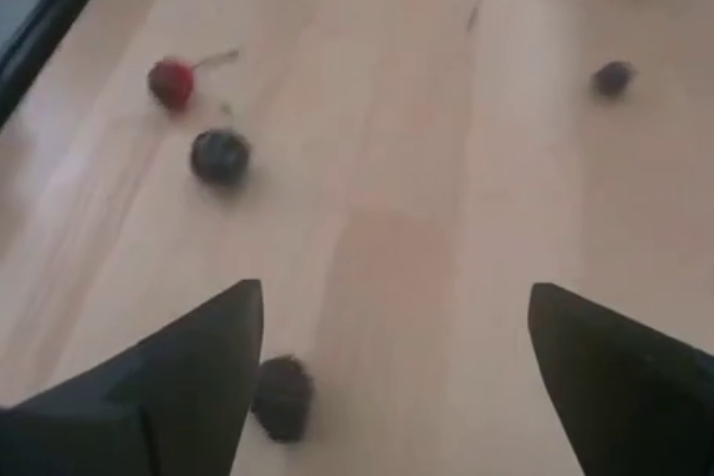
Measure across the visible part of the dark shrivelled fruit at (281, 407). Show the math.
Physical span: about 2.7 cm
Edges: (275, 440), (291, 355)
Apparent span = sqrt((291 - 275)^2 + (440 - 355)^2) = 86 px
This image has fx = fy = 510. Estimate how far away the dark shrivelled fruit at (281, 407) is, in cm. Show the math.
Distance = focal length * physical span / apparent span = 510 * 2.7 / 86 = 16.0 cm
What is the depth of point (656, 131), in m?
0.212
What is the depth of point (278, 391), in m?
0.163
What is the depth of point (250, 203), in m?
0.218
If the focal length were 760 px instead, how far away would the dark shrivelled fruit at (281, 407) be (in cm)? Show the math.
Distance = focal length * physical span / apparent span = 760 * 2.7 / 86 = 23.9 cm
